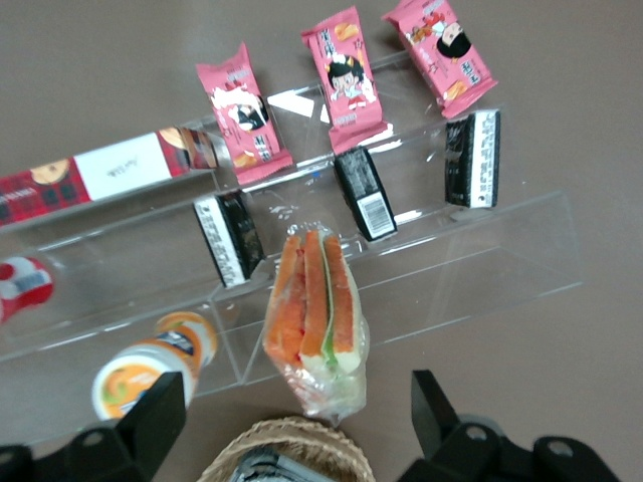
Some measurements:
Q1. Estimate how far from the lens point column 40, row 253 is.
A) 92 centimetres
B) 45 centimetres
C) 391 centimetres
D) 190 centimetres
A1. B)

Q2. How far are point column 52, row 32 and point column 40, row 253 from each other?
A) 15 centimetres
B) 25 centimetres
A2. B)

Q3. How much larger is the depth of point column 27, row 54 than that of point column 295, row 359?
A) 11 centimetres
B) 39 centimetres
C) 21 centimetres
A3. C)

Q4. Calculate the distance from point column 27, row 54 to point column 573, row 41.
A) 60 centimetres
B) 101 centimetres
A4. A)

Q5. Taking depth into account, what's the distance between point column 295, row 359 and point column 294, row 101?
A) 18 centimetres
B) 31 centimetres
A5. B)

Q6. What is the distance between the camera and point column 294, row 101?
A) 43 centimetres
B) 63 centimetres
A6. A)

